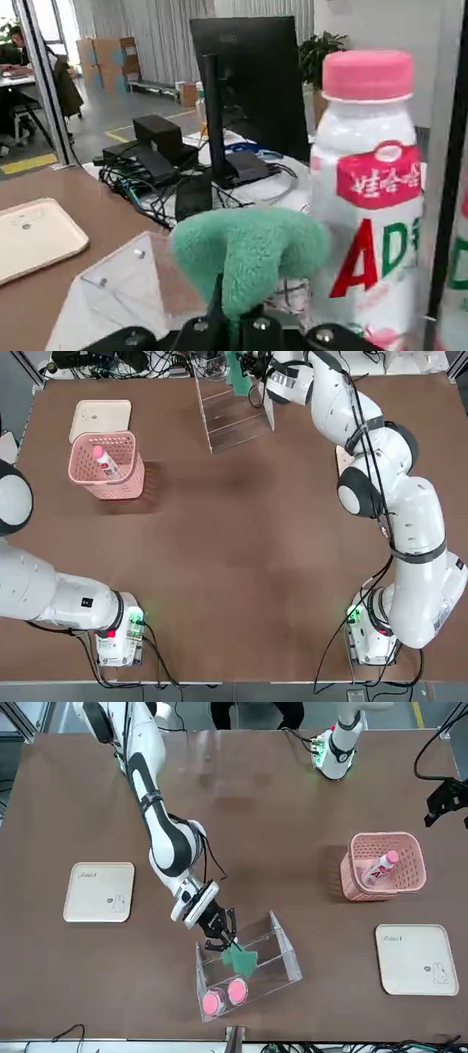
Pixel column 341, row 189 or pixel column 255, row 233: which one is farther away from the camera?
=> Pixel column 341, row 189
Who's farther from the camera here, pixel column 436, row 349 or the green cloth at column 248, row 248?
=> Pixel column 436, row 349
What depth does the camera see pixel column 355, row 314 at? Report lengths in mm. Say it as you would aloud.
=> One hundred eighty-eight millimetres
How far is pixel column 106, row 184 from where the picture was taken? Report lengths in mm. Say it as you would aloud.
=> One thousand fifty-four millimetres
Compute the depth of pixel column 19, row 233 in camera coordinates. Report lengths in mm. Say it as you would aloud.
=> Eight hundred forty-nine millimetres
